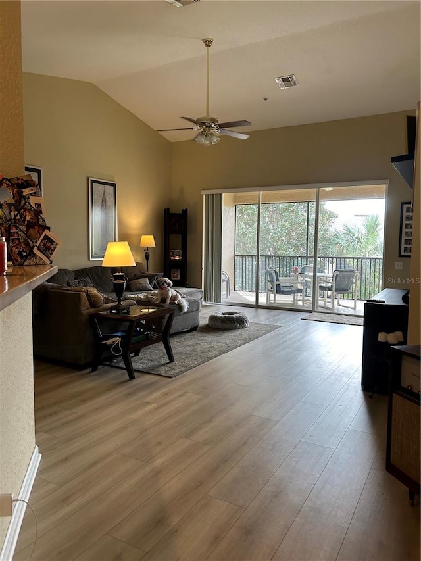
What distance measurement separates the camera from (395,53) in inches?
203

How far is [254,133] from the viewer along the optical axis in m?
7.87

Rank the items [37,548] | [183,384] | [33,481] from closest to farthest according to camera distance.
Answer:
1. [37,548]
2. [33,481]
3. [183,384]

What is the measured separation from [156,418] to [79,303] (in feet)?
5.16

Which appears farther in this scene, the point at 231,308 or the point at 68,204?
the point at 231,308

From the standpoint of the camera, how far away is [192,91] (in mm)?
6672

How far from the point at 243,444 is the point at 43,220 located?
1760mm

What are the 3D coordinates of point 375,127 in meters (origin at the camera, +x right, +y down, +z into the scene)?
(2.71, -2.52, 6.81)

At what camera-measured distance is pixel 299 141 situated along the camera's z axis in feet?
24.5

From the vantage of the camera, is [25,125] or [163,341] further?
[25,125]

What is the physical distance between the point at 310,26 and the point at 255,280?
4.60m

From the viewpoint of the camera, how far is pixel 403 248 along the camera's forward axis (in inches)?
264

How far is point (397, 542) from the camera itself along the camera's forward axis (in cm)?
173

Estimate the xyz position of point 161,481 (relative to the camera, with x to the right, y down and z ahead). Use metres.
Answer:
(-0.26, 1.06, 2.17)

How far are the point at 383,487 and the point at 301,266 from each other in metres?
5.92

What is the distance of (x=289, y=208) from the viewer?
7.82 m

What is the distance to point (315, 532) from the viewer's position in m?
1.79

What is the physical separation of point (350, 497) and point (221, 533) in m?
0.69

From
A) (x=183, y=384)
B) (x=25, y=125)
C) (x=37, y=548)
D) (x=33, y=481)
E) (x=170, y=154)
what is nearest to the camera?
(x=37, y=548)

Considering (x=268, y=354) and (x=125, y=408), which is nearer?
(x=125, y=408)

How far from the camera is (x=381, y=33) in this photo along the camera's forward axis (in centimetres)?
477

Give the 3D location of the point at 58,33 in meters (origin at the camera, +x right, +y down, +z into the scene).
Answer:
(-1.67, -2.71, 4.56)

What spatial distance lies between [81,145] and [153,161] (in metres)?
1.93
